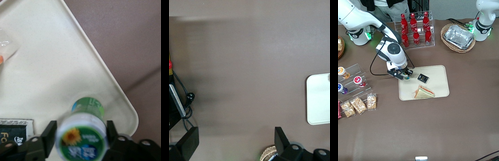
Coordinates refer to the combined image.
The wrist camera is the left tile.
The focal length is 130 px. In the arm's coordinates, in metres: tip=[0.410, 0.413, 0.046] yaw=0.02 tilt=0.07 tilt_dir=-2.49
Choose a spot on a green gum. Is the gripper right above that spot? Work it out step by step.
Green gum: at (82, 143)
Spot straight below the gripper: (82, 124)
Gap right in the image ≈ 0.003 m
Gap up in the image ≈ -0.002 m
Image right, in the arm's axes = (cos(yaw), sin(yaw)) = (cos(0.02), sin(0.02)) = (1.000, 0.020)
Image up, in the arm's axes = (-sin(yaw), cos(yaw)) = (-0.020, 1.000)
Move = gap right * image right + gap up * image up = 0.003 * (1.000, 0.020) + (-0.002) * (-0.020, 1.000) = (0.003, -0.002) m
Goal = tip + move = (0.410, 0.413) + (0.003, -0.002) = (0.413, 0.411) m
Length of the move = sqrt(0.003^2 + (-0.002)^2) = 0.004 m
Lined up (within 0.02 m)? 0.004 < 0.02, so yes
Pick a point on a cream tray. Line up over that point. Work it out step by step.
Cream tray: at (49, 60)
Spot straight below the gripper: (82, 124)
Gap right in the image ≈ -0.055 m
Gap up in the image ≈ 0.076 m
Image right, in the arm's axes = (cos(yaw), sin(yaw)) = (cos(0.02), sin(0.02)) = (1.000, 0.020)
Image up, in the arm's axes = (-sin(yaw), cos(yaw)) = (-0.020, 1.000)
Move = gap right * image right + gap up * image up = -0.055 * (1.000, 0.020) + 0.076 * (-0.020, 1.000) = (-0.057, 0.075) m
Goal = tip + move = (0.410, 0.413) + (-0.057, 0.075) = (0.353, 0.488) m
Length of the move = sqrt((-0.057)^2 + 0.075^2) = 0.094 m
Lined up already (within 0.02 m)? 0.094 >= 0.02, so no
